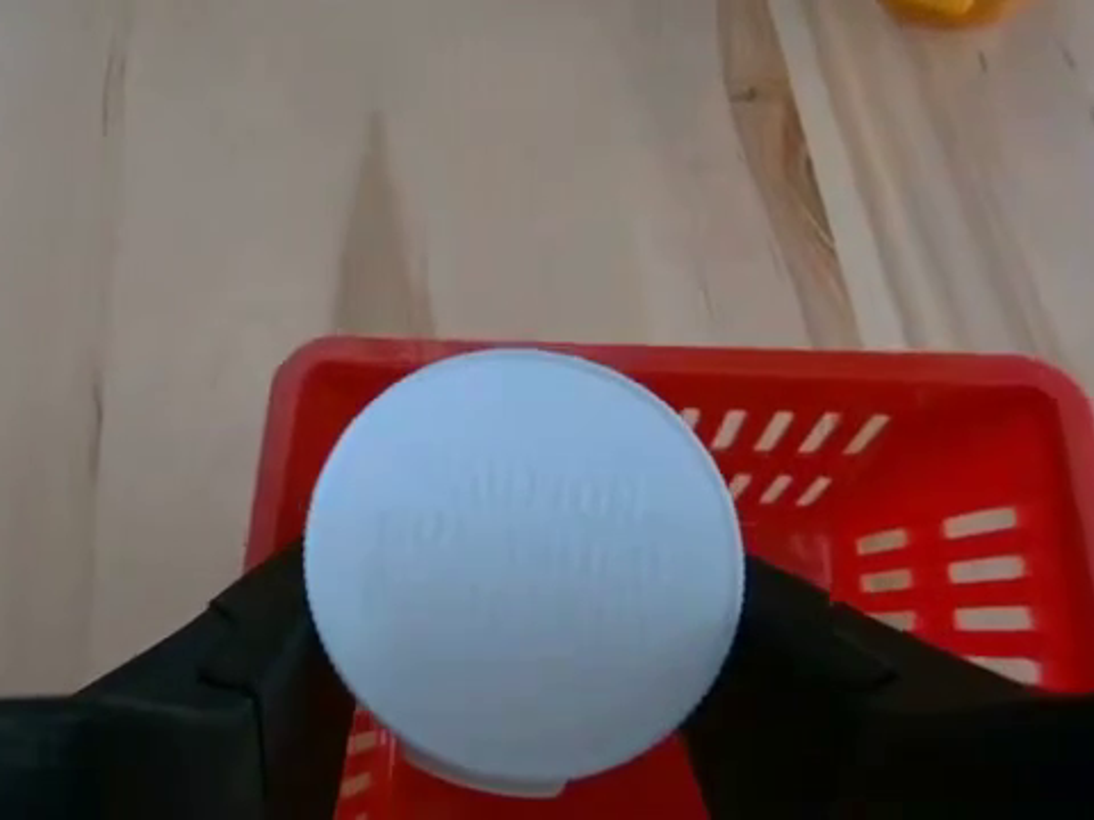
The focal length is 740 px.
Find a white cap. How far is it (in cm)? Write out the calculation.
Pixel: (527, 545)
Edge pixels: (371, 406), (678, 724)
Span in pixels = √((678 - 371)² + (724 - 406)²) = 442 px
Actual span ≈ 4.4 cm
Distance = focal length × actual span / span in pixels = 740 × 4.4 / 442 = 7.4 cm
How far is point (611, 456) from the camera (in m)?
0.077
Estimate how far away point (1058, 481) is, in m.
0.099
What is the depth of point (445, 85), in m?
0.194
